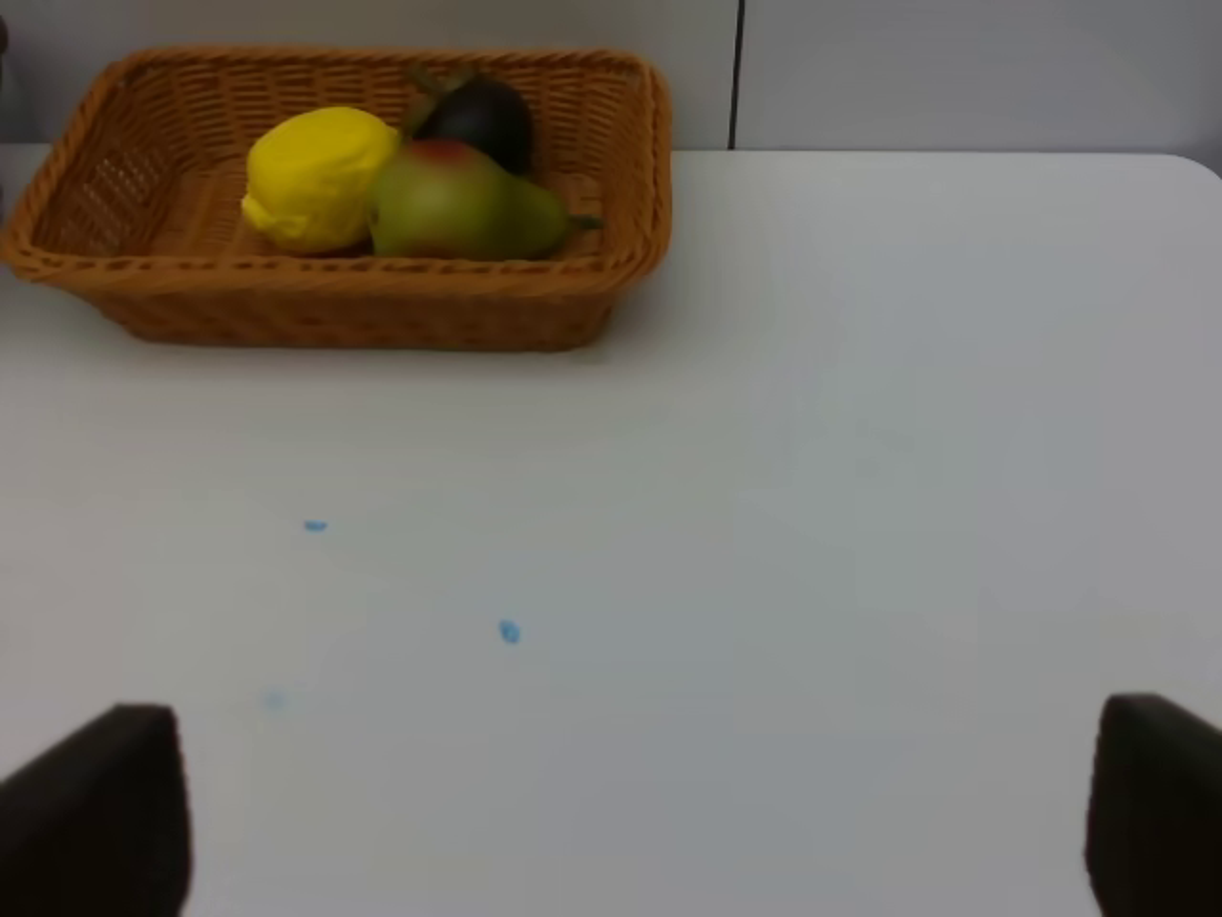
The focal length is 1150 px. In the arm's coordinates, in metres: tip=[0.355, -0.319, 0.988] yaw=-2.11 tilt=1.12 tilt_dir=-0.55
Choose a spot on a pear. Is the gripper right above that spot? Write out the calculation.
Pear: pixel (443, 201)
Going straight down, the gripper lands: below the picture
Gap right in the picture ≈ -0.073 m
Gap up in the picture ≈ 0.369 m
Picture right, in the arm's axes = (cos(yaw), sin(yaw)) = (cos(-2.11), sin(-2.11)) = (-0.513, -0.858)
Picture up, in the arm's axes = (-sin(yaw), cos(yaw)) = (0.858, -0.513)
Move = gap right × picture right + gap up × picture up = -0.073 × (-0.513, -0.858) + 0.369 × (0.858, -0.513) = (0.354, -0.127) m
Target = tip + move = (0.355, -0.319) + (0.354, -0.127) = (0.709, -0.446) m
Distance to move = √(0.354² + (-0.127)²) = 0.376 m
Lined up (within 0.02 m)? 0.376 ≥ 0.02, so no
